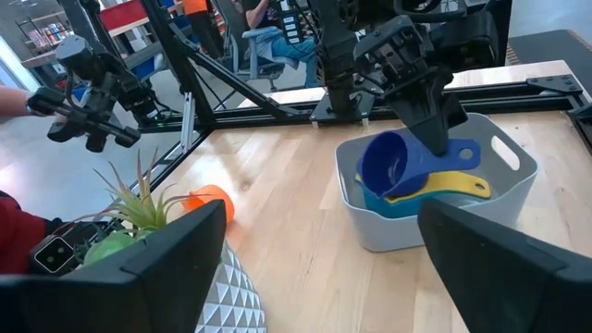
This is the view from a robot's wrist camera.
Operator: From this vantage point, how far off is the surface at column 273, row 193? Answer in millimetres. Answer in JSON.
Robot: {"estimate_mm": 502}
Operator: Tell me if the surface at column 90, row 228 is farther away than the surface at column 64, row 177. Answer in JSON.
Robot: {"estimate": false}
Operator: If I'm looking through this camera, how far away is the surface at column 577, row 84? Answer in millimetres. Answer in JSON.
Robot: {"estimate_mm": 467}
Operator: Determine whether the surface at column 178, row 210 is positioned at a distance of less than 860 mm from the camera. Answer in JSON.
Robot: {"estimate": true}
